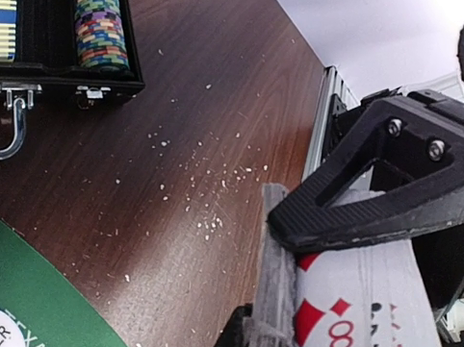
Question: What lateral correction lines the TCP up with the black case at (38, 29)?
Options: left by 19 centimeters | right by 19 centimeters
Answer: left by 19 centimeters

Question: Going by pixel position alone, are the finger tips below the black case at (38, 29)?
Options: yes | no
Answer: yes

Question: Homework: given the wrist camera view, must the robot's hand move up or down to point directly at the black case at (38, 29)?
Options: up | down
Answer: up

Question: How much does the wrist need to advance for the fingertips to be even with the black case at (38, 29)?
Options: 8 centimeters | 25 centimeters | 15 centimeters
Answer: 15 centimeters

